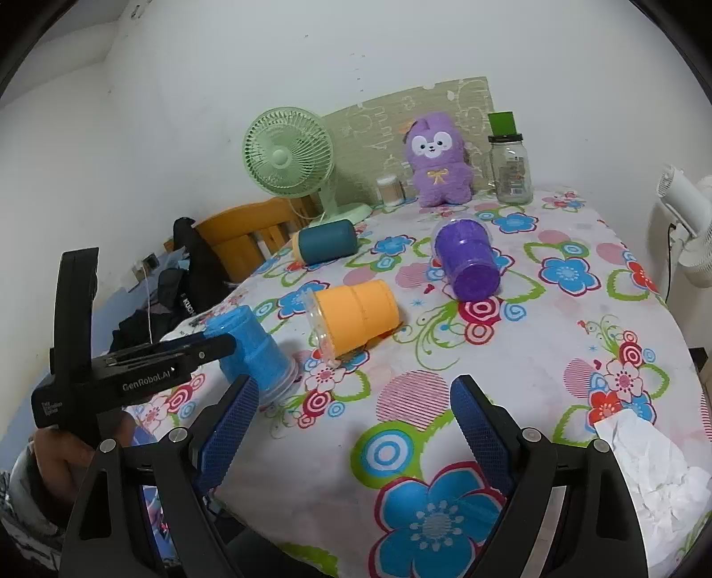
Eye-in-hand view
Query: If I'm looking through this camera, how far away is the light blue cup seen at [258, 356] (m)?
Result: Somewhere near 0.228m.
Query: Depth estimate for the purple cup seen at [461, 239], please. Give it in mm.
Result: Its depth is about 266mm.
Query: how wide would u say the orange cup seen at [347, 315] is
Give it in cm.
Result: Something like 7.9cm.
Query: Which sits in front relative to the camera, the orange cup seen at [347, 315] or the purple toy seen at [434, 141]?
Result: the orange cup
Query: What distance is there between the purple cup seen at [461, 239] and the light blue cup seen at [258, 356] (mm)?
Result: That's roughly 230mm.
